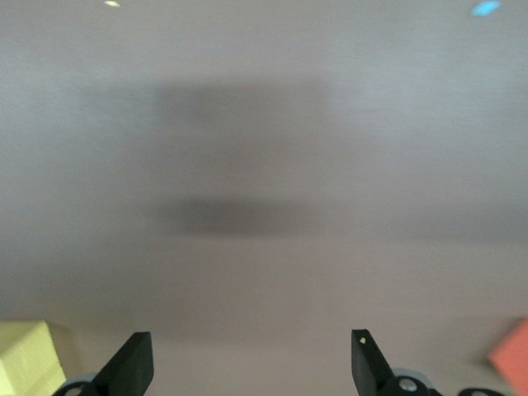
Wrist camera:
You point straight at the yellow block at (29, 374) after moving 24.9 cm to the left and 13.5 cm down.
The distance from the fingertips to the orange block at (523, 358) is 28.1 cm.
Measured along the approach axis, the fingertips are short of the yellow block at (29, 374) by 18.1 cm.
